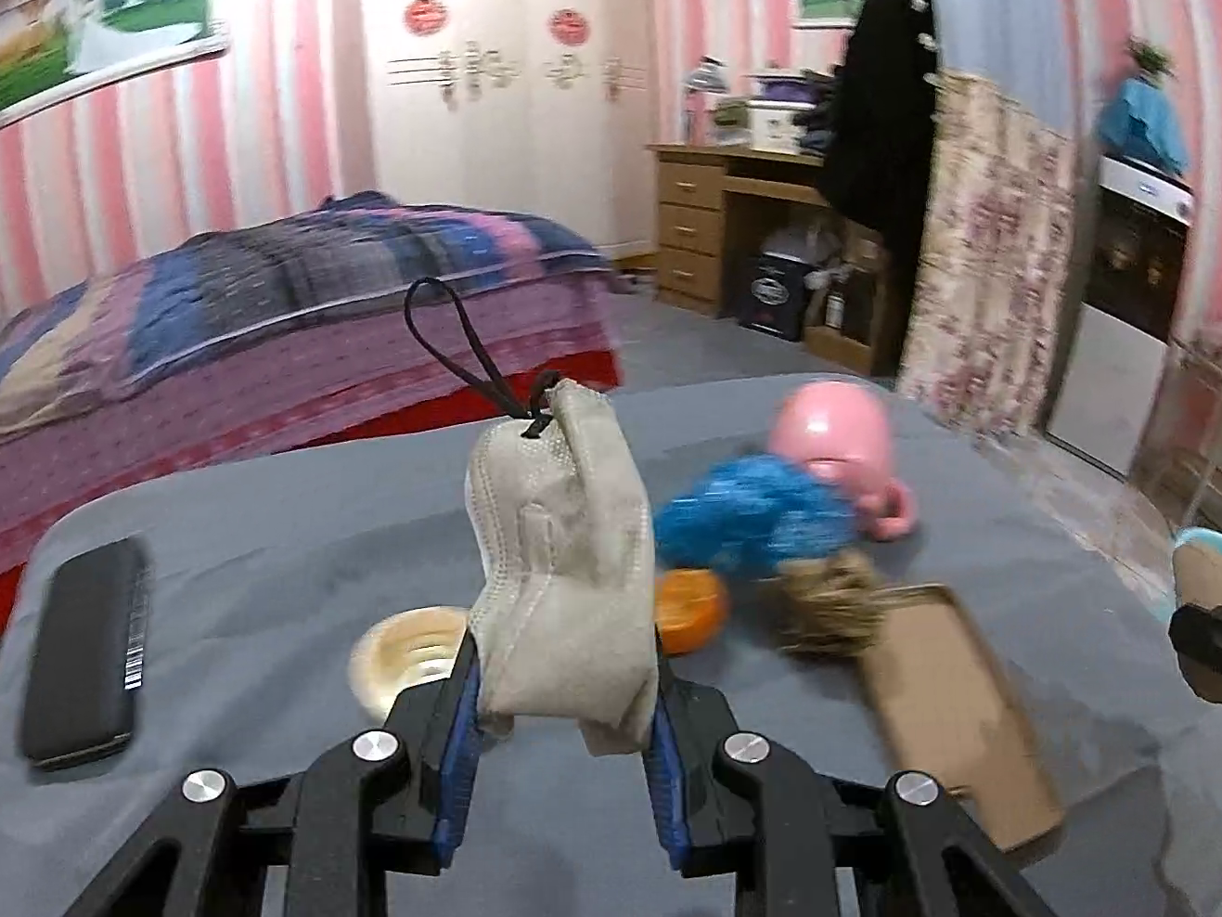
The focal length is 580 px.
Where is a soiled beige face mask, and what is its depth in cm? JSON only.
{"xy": [556, 501], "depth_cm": 10.8}
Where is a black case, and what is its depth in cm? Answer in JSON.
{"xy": [92, 627], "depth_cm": 23.2}
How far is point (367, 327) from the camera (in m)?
0.993
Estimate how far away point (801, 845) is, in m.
0.053
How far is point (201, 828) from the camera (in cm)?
5.1
